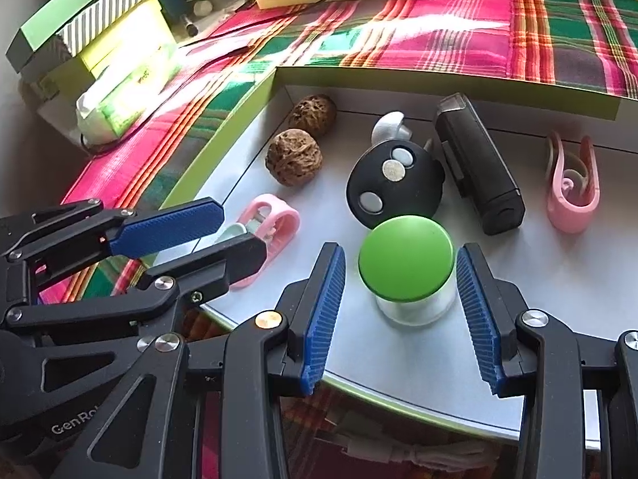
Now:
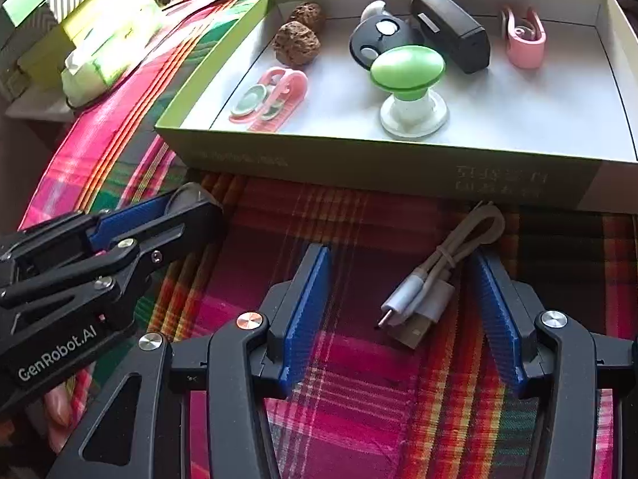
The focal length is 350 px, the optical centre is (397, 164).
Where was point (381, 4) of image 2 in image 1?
[398, 118]
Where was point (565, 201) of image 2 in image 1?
hidden
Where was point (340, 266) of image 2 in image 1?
[308, 451]
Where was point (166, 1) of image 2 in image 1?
[193, 33]
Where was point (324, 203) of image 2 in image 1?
hidden
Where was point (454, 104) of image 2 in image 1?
hidden
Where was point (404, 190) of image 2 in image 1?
hidden
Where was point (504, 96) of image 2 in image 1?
[532, 275]
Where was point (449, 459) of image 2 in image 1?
out of view
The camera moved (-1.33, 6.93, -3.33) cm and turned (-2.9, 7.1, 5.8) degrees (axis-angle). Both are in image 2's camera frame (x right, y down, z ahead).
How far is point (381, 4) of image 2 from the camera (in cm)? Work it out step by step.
In image 1: (398, 118)
Lens distortion: too large to triangulate
Depth by eye ≈ 20.0 cm
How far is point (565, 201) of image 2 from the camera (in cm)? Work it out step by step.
In image 1: hidden, so can't triangulate
Depth by eye ≈ 12.4 cm
